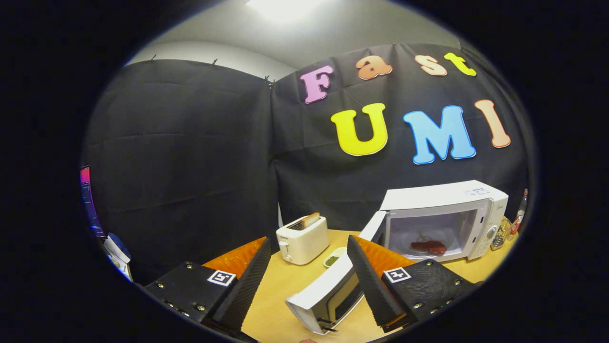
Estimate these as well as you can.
Input: i need the depth for the spot at (363, 123)
Output: 0.730m or so.
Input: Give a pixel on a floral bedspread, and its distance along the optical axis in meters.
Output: I can't spot any floral bedspread.
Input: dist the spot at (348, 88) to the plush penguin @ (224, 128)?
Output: I can't answer that: there isn't a plush penguin in the photo.
Input: What's the range from the camera to the white toaster?
Output: About 0.463m.
